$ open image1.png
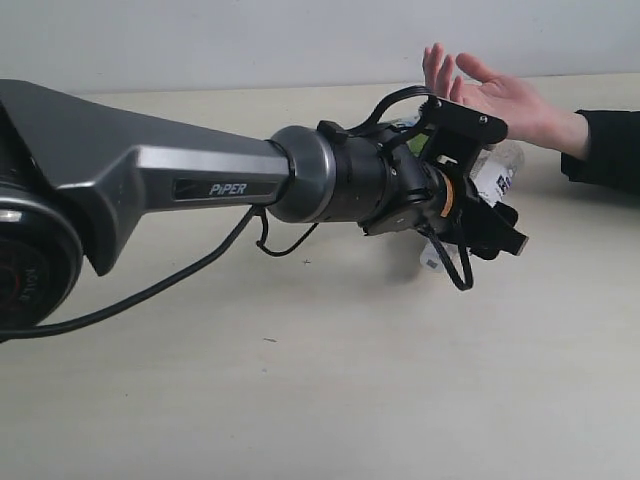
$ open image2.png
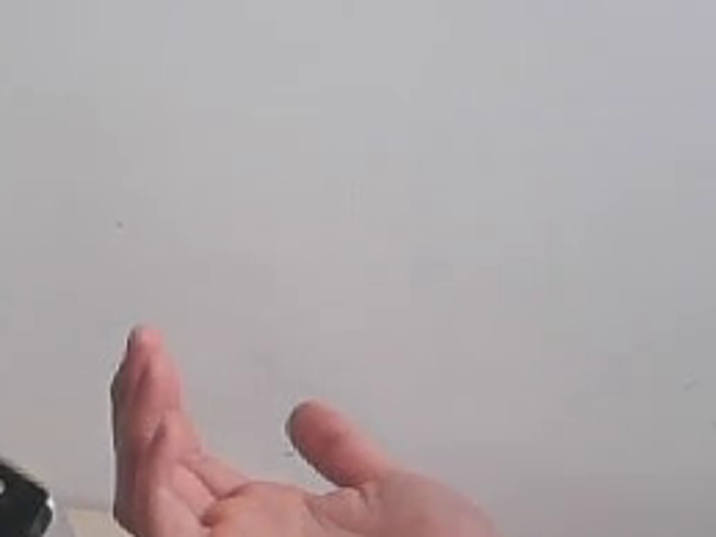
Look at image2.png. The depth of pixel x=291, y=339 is 69.7 centimeters.
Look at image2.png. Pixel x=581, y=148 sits 65.2 centimeters from the camera.
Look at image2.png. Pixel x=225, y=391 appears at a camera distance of 71.0 centimeters.
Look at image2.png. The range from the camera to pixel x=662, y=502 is 69.8 centimeters.
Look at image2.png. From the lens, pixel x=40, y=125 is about 68.0 centimeters away.
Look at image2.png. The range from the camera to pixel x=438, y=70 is 64.9 centimeters.
